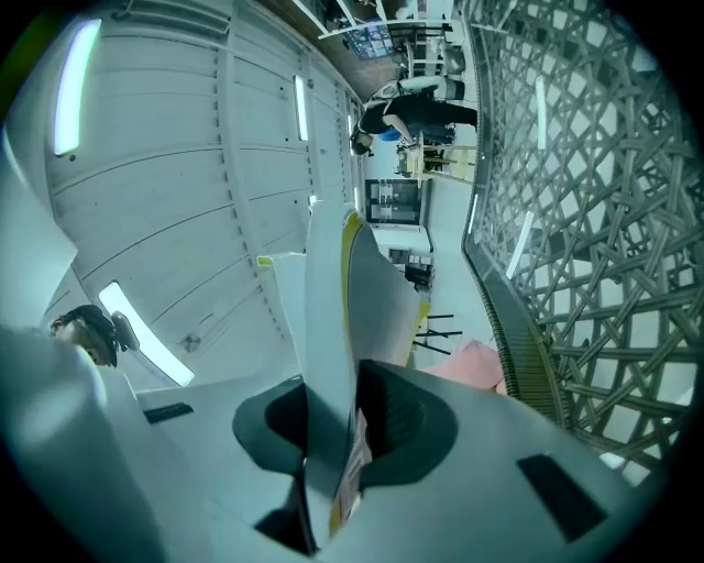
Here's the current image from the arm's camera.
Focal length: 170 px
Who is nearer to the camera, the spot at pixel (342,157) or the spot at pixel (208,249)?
The spot at pixel (208,249).
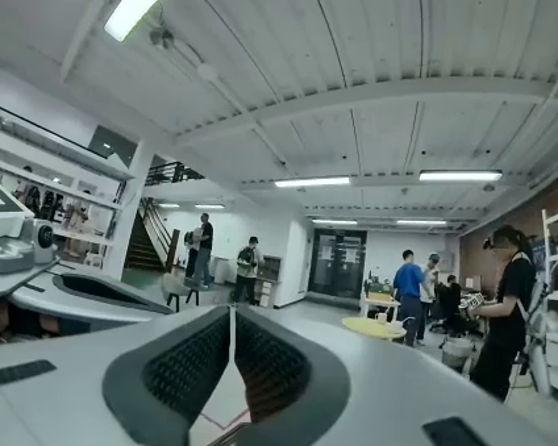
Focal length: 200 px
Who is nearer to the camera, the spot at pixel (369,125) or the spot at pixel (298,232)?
The spot at pixel (369,125).
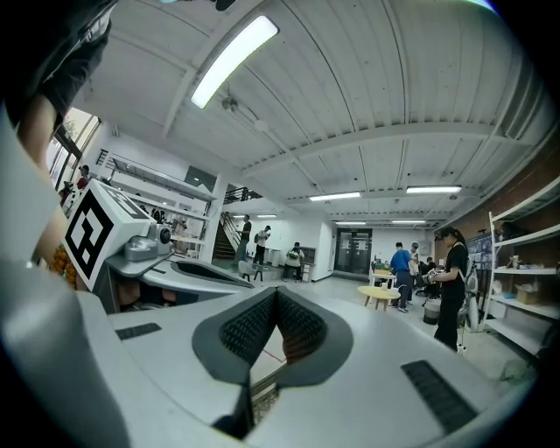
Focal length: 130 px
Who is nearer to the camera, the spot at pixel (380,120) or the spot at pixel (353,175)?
The spot at pixel (380,120).
